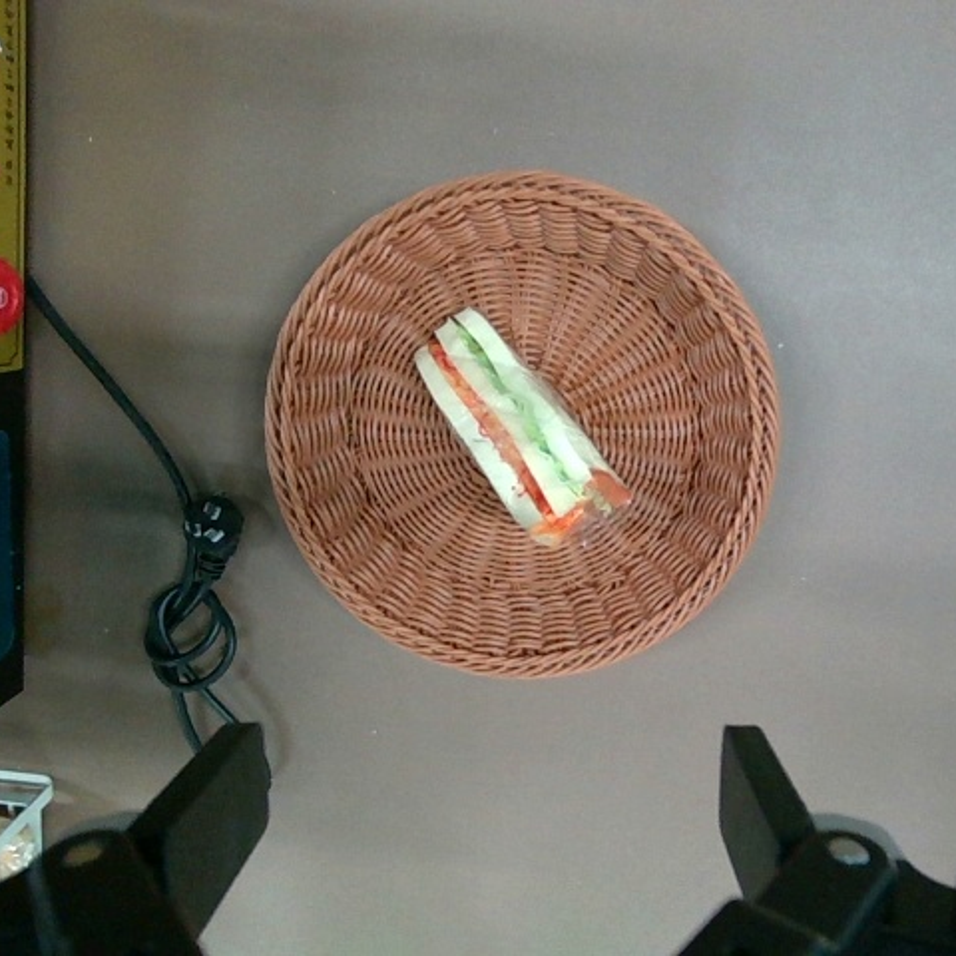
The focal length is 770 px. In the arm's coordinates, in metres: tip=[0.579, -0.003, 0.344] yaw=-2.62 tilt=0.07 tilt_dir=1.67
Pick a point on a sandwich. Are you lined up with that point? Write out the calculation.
Sandwich: pixel (548, 477)
Spot straight below the gripper: (542, 493)
Gap right in the image ≈ 0.003 m
Gap up in the image ≈ 0.007 m
Image right, in the arm's axes = (cos(yaw), sin(yaw)) = (cos(-2.62), sin(-2.62)) = (-0.867, -0.498)
Image up, in the arm's axes = (-sin(yaw), cos(yaw)) = (0.498, -0.867)
Move = gap right * image right + gap up * image up = 0.003 * (-0.867, -0.498) + 0.007 * (0.498, -0.867) = (0.001, -0.008) m
Target = tip + move = (0.579, -0.003) + (0.001, -0.008) = (0.580, -0.011) m
Distance to move = sqrt(0.001^2 + (-0.008)^2) = 0.008 m
Lined up (within 0.02 m)? 0.008 < 0.02, so yes
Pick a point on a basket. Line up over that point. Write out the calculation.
Basket: pixel (606, 297)
Spot straight below the gripper: (542, 493)
Gap right in the image ≈ 0.035 m
Gap up in the image ≈ 0.093 m
Image right, in the arm's axes = (cos(yaw), sin(yaw)) = (cos(-2.62), sin(-2.62)) = (-0.867, -0.498)
Image up, in the arm's axes = (-sin(yaw), cos(yaw)) = (0.498, -0.867)
Move = gap right * image right + gap up * image up = 0.035 * (-0.867, -0.498) + 0.093 * (0.498, -0.867) = (0.016, -0.098) m
Target = tip + move = (0.579, -0.003) + (0.016, -0.098) = (0.595, -0.101) m
Distance to move = sqrt(0.016^2 + (-0.098)^2) = 0.099 m
Already lined up (within 0.02 m)? 0.099 >= 0.02, so no
